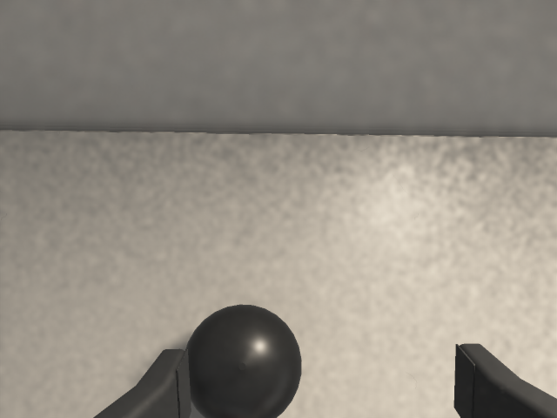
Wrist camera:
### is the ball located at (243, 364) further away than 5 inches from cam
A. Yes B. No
A

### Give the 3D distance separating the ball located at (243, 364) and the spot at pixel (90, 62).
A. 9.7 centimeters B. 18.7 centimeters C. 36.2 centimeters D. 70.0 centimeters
B

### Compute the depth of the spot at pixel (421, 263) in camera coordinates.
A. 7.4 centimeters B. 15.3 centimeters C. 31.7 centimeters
C

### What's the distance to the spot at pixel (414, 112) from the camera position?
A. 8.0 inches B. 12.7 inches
B

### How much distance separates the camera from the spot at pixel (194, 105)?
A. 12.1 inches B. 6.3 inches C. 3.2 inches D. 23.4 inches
A

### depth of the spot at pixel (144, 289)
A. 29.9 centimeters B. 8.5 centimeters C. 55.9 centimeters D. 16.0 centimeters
A

